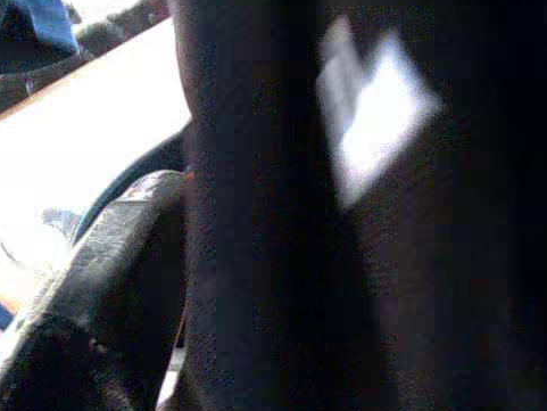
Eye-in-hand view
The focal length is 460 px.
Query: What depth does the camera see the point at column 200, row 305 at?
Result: 6 cm
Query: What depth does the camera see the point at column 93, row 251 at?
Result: 6 cm
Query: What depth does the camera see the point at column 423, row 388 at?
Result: 6 cm
